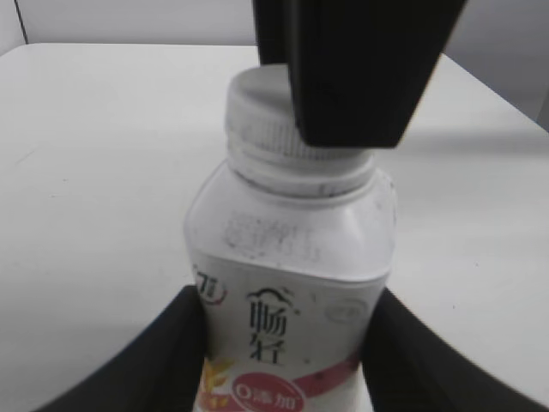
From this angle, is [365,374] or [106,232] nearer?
[365,374]

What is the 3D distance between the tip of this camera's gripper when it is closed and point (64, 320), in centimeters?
13.3

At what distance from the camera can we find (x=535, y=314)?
0.215 meters

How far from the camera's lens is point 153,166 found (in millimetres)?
312

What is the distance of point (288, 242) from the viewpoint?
0.085 metres

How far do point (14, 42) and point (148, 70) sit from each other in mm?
210

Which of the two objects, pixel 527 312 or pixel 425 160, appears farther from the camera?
pixel 425 160

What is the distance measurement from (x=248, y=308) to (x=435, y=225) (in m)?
0.204

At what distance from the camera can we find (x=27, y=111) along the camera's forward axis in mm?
365

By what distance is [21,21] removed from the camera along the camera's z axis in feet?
1.739

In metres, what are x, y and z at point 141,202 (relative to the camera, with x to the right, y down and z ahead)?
(-0.089, 0.005, 0.276)

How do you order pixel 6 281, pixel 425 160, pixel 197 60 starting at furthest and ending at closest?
1. pixel 197 60
2. pixel 425 160
3. pixel 6 281

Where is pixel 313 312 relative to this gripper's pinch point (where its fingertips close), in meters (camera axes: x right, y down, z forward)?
(0.005, -0.008, -0.032)

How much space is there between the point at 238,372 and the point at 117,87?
37.7 centimetres

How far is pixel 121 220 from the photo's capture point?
0.855 feet

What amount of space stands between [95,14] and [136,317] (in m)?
0.464

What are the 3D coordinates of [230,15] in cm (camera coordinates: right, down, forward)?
(-6.0, -23.1, 54.7)

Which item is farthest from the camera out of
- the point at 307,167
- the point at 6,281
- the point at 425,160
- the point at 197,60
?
the point at 197,60

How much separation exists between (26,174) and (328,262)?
0.276m

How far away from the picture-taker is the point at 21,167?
0.974 feet

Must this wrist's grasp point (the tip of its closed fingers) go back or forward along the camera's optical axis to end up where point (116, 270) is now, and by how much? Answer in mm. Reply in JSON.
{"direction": "forward", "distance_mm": 107}

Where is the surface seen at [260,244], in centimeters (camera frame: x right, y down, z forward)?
(-0.3, 1.0, 8.5)

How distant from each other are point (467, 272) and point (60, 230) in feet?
0.769

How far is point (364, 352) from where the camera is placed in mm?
111

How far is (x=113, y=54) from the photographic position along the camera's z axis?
0.490 metres

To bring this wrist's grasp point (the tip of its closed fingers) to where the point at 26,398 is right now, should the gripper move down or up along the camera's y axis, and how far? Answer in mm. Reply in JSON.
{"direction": "down", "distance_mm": 49}
